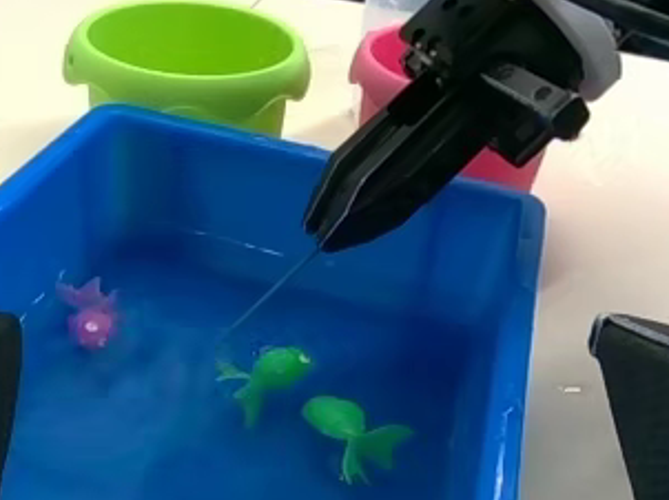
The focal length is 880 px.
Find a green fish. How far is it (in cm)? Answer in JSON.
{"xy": [337, 419], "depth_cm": 31.5}
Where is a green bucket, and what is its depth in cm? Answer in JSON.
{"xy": [193, 80], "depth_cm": 39.8}
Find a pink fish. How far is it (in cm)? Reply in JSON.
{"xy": [96, 313], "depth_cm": 35.0}
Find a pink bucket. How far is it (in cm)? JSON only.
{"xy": [377, 69], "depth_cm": 41.8}
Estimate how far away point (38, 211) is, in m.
0.328
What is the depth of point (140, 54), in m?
0.479
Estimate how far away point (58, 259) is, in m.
0.352
